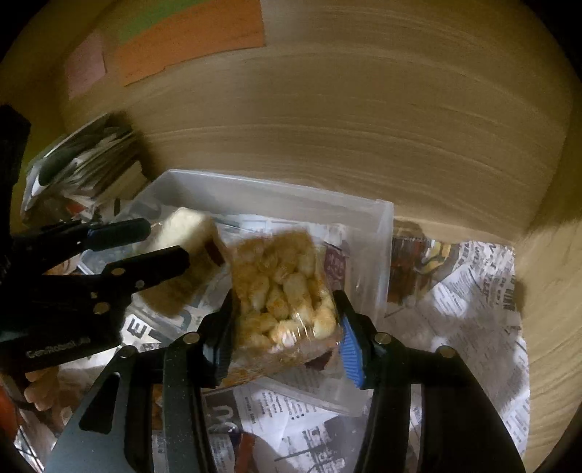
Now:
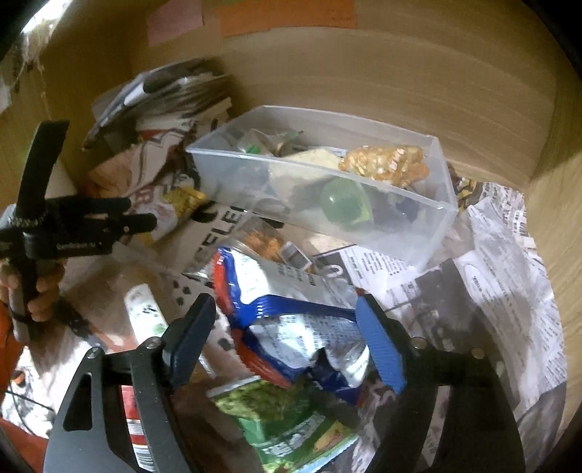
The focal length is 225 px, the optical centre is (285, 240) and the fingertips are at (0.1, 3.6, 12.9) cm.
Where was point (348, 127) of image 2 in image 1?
[273, 189]
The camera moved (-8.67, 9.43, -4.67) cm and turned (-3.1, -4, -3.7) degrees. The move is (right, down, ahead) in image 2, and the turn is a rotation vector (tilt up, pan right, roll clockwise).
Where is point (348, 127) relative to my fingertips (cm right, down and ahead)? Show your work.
Match in image 1: (273, 189)
Lens distortion: too large to triangulate
Depth by eye ≈ 27.5 cm
Right of the camera ≈ 8.7 cm
Down from the camera ≈ -15.6 cm
From the fingertips = (right, down, depth) - fingertips = (8.7, -15.6, 27.5) - (0.1, 3.6, 12.9) = (8.6, -19.2, 14.6) cm
Between the fingers? no
